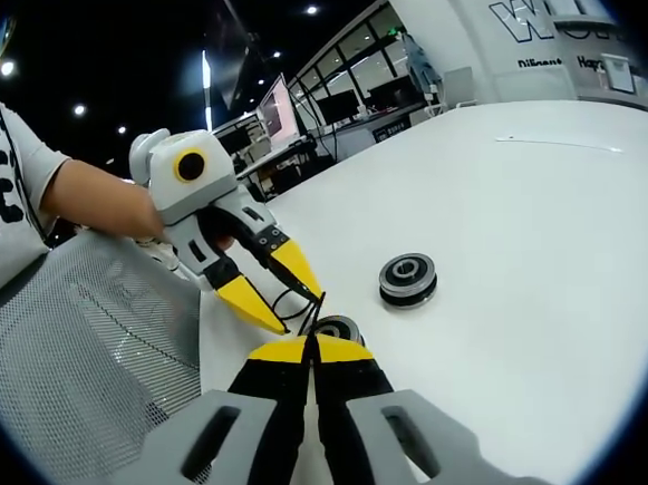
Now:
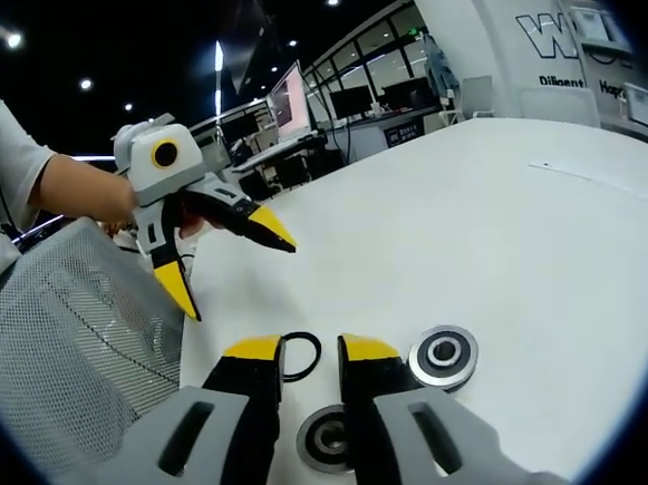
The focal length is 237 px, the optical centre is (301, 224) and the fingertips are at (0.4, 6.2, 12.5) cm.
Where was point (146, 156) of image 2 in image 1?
[168, 169]
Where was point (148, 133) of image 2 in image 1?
[168, 142]
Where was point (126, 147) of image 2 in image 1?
[144, 159]
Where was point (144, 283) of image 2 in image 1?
[165, 279]
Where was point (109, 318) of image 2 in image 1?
[131, 309]
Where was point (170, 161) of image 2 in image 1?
[196, 173]
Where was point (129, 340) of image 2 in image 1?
[149, 328]
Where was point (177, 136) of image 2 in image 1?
[203, 145]
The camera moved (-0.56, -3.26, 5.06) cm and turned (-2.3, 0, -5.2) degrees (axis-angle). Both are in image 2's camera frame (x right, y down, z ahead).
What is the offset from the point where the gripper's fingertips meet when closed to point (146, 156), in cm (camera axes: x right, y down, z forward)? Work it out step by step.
Match in image 1: (168, 169)
Lens distortion: too large to triangulate
Depth by eye ≈ 17.2 cm
Right of the camera ≈ -13.9 cm
Down from the camera ≈ -6.0 cm
From the fingertips = (right, down, depth) − fingertips = (-13.9, -6.0, 17.2) − (0.4, 6.2, 12.5) = (-14.3, -12.2, 4.7) cm
Would the fingertips close on that exact spot? no
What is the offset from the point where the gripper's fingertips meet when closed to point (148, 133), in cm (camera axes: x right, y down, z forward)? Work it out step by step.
Match in image 1: (168, 142)
Lens distortion: too large to triangulate
Depth by eye ≈ 18.2 cm
Right of the camera ≈ -14.9 cm
Down from the camera ≈ -8.8 cm
From the fingertips = (right, down, depth) − fingertips = (-14.9, -8.8, 18.2) − (0.4, 6.2, 12.5) = (-15.3, -15.0, 5.7) cm
Would the fingertips close on that exact spot? no
